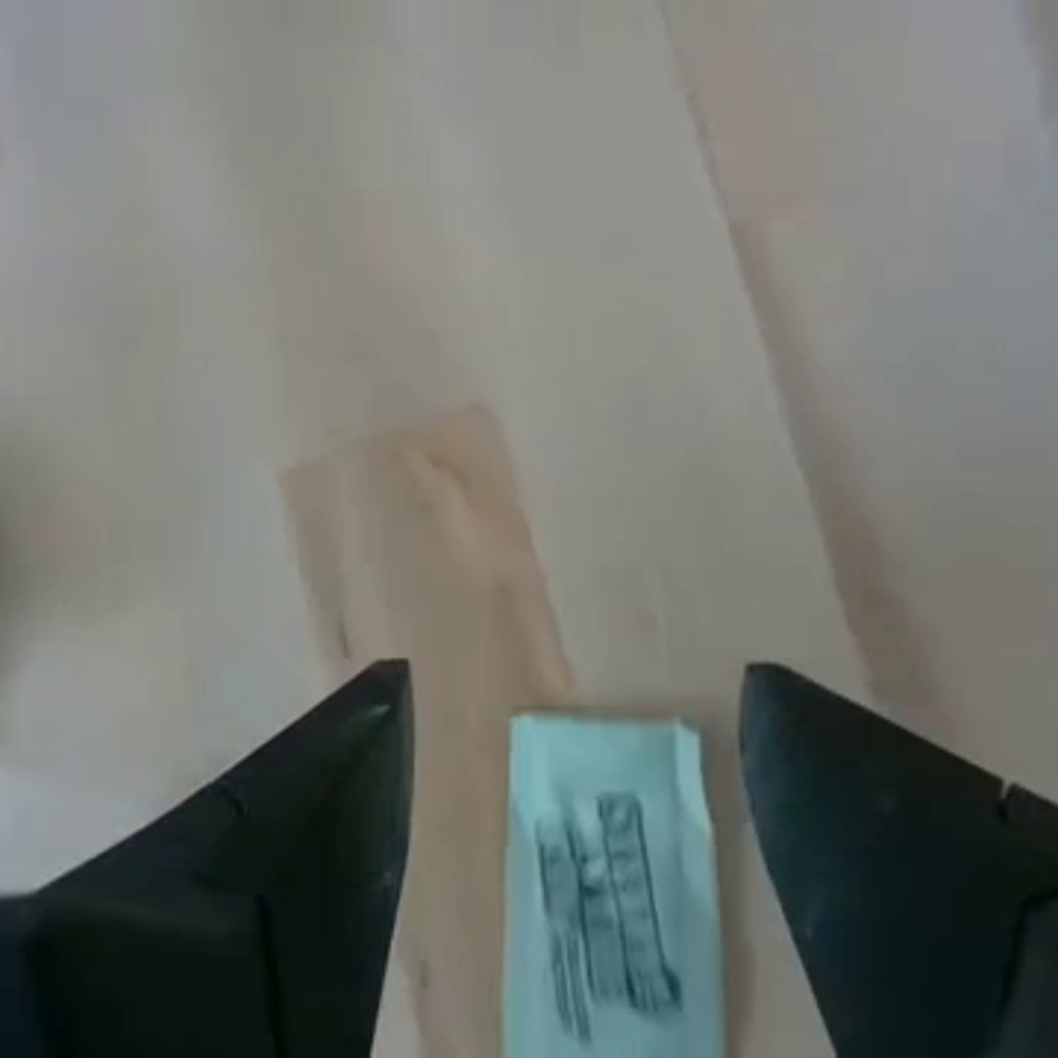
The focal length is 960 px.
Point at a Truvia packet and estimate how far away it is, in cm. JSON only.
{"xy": [612, 883], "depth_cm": 15.1}
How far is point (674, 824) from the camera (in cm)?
14.9
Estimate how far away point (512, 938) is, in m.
0.157
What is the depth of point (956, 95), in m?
0.137
